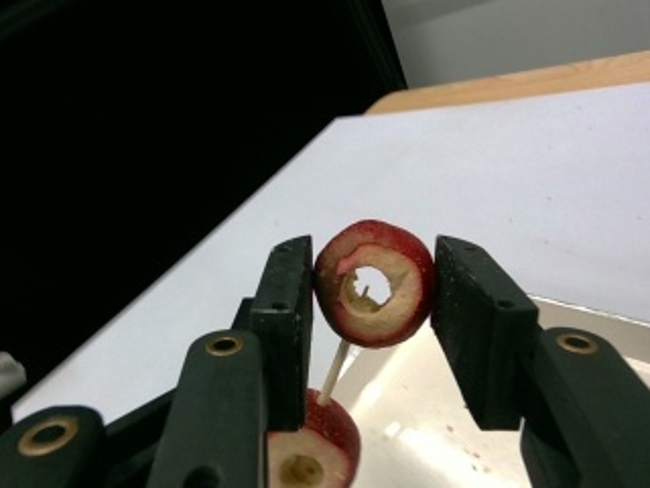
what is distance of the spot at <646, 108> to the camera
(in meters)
0.296 m
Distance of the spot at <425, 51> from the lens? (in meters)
1.580 m
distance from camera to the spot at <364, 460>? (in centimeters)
20.8 cm
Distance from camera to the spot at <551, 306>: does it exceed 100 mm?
Yes
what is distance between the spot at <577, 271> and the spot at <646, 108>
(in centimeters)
15.5 cm
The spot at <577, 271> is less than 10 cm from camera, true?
No
